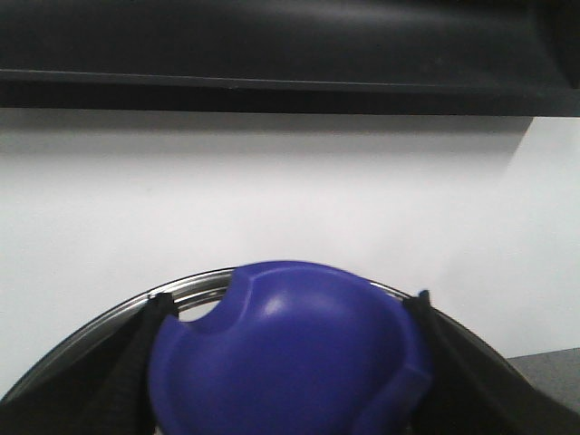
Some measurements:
Between the dark overhang at [273, 54] and the spot at pixel [268, 210], which is at greater depth?
=> spot at pixel [268, 210]
Identify whichever of the spot at pixel [444, 286] and the spot at pixel [314, 110] lies farther from the camera.
=> spot at pixel [444, 286]
Please tell me the depth of the spot at pixel [362, 140] as seen from the camera. [inches]
=> 15.9
